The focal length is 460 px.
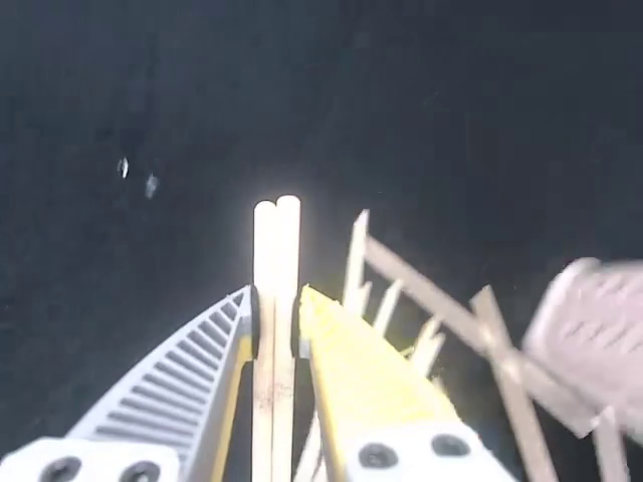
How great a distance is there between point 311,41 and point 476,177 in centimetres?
13.7

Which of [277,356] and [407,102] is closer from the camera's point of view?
[277,356]

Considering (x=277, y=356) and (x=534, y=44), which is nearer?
(x=277, y=356)

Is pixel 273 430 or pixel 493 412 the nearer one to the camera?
pixel 273 430

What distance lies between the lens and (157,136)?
27.2 cm

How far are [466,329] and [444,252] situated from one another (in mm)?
49

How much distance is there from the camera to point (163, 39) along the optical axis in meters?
0.28

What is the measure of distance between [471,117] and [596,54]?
0.11 m

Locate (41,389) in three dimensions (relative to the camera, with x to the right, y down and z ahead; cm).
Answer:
(-14.4, 8.3, 24.6)

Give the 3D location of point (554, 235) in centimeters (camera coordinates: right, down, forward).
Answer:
(16.0, 0.1, 30.0)

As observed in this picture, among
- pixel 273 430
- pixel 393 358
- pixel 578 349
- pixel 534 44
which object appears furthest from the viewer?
pixel 534 44

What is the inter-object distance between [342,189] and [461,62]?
12.0cm

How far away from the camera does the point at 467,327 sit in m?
0.28

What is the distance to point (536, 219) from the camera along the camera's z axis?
0.984 feet

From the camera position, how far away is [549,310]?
29.1cm

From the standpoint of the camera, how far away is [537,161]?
30.4 centimetres

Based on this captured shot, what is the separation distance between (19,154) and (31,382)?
4.99 inches

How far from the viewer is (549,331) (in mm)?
287

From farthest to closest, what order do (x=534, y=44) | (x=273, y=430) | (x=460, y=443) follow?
(x=534, y=44), (x=273, y=430), (x=460, y=443)

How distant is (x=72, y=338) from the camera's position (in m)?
0.25

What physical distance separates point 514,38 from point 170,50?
0.745 feet

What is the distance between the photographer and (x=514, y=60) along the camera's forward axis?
0.31 m

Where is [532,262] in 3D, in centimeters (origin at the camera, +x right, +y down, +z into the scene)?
(14.4, 1.8, 29.6)
